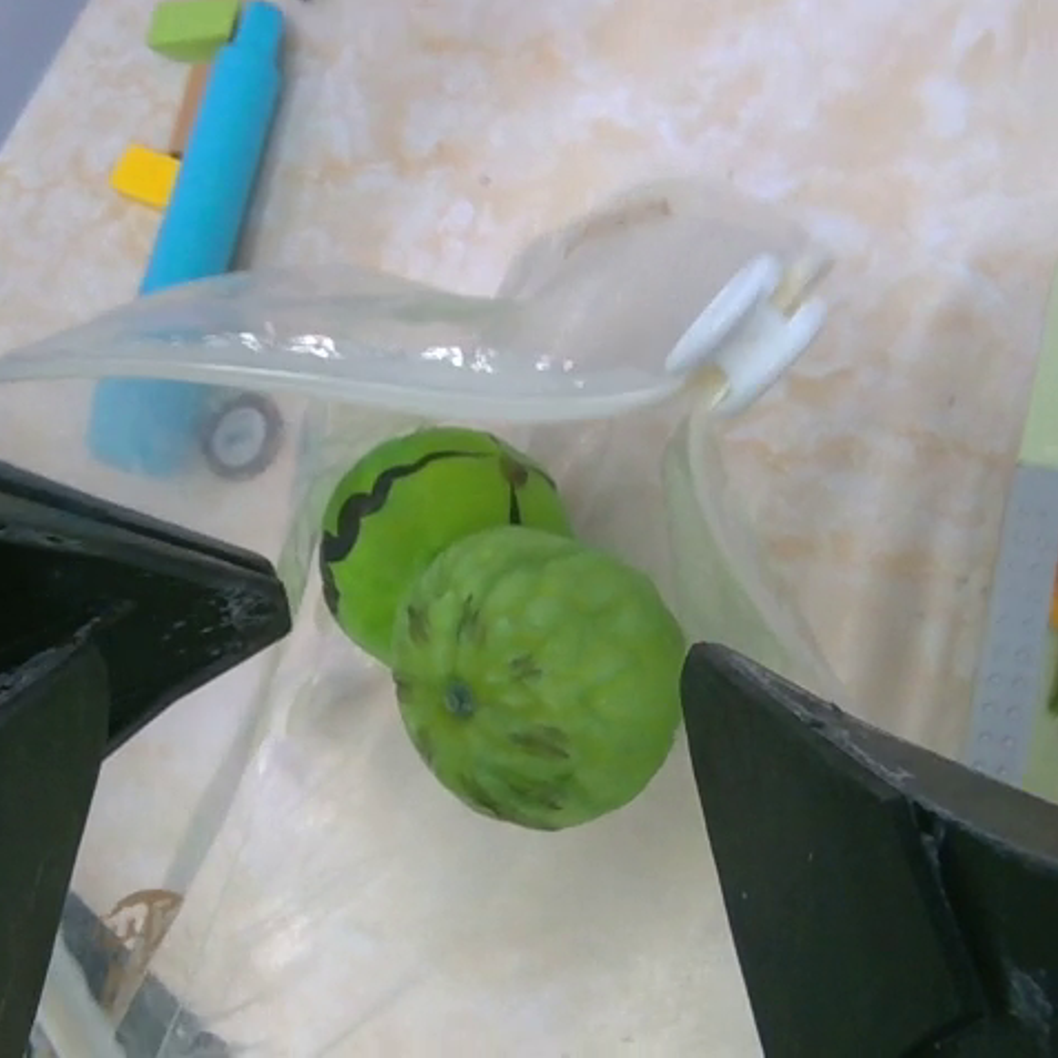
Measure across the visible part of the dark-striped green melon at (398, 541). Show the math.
Actual size: about 7.3 cm
Endpoints: (323, 595), (520, 455)
Size in the image = sqrt((520 - 323)^2 + (595 - 455)^2) = 242 px
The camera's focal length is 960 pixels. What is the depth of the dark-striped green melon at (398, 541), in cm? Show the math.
Distance = focal length * actual size / size in the image = 960 * 7.3 / 242 = 29.0 cm
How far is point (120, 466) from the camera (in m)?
0.438
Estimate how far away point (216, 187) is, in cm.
42.3
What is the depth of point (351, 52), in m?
0.448
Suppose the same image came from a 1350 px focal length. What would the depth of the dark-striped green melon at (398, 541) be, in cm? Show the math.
Distance = focal length * actual size / size in the image = 1350 * 7.3 / 242 = 40.7 cm
